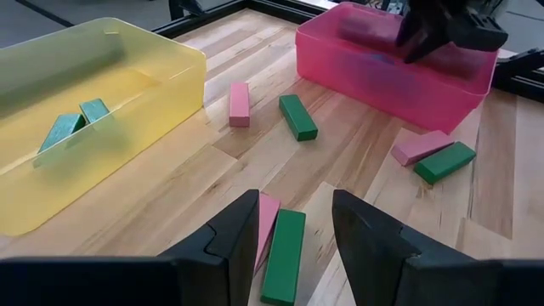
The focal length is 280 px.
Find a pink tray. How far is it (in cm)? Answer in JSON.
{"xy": [429, 92], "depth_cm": 32.6}
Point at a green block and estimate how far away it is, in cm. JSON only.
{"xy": [278, 293], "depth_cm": 19.7}
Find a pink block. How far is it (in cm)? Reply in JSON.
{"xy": [410, 151], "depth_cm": 31.1}
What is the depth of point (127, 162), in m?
0.290
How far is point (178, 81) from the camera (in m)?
0.299
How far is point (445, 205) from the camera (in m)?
0.279
